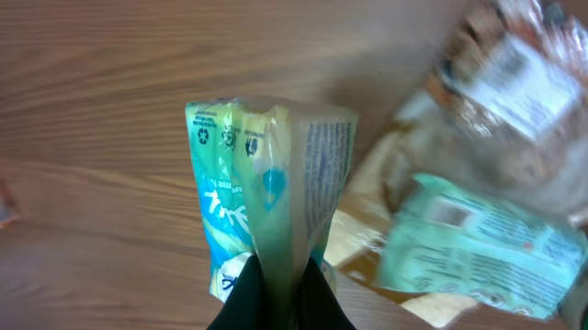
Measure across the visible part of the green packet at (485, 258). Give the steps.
Physical size ≈ 11.2 cm
Edge pixels: (395, 226), (568, 288)
Size in the image = √((568 - 395)² + (288 - 226)²) = 184 px
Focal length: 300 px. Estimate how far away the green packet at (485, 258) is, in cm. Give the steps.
Distance from the camera = focal length · physical size / size in the image = 300 · 11.2 / 184 = 18.3 cm
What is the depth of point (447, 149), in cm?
22.0
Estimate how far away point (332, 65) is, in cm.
22.6
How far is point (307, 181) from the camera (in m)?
0.076
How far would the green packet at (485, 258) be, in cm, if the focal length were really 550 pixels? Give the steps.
Distance from the camera = focal length · physical size / size in the image = 550 · 11.2 / 184 = 33.5 cm
